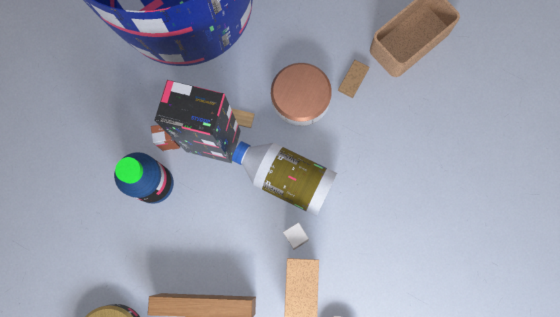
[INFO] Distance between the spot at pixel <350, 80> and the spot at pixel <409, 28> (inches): 4.8
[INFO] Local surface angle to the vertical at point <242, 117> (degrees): 90
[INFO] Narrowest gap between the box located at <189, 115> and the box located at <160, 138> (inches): 0.4
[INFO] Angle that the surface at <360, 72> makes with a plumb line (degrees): 90
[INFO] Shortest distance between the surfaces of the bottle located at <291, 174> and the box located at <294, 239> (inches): 0.8
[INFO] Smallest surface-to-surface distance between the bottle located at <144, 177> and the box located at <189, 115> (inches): 1.4
